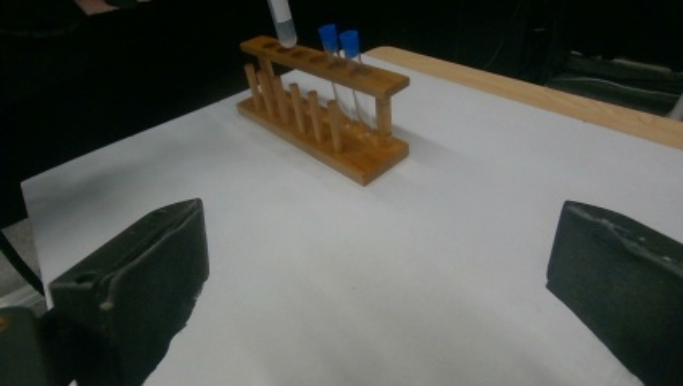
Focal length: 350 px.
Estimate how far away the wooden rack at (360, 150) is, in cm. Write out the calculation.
Actual span ≈ 10.1 cm
Edges: (308, 153), (336, 57)
Span in pixels = √((336 - 308)² + (153 - 57)²) = 100 px
Depth = focal length · actual span / span in pixels = 350 · 10.1 / 100 = 35.4 cm
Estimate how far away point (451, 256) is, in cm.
26.4
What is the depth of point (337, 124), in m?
0.333
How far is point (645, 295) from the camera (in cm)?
6.4
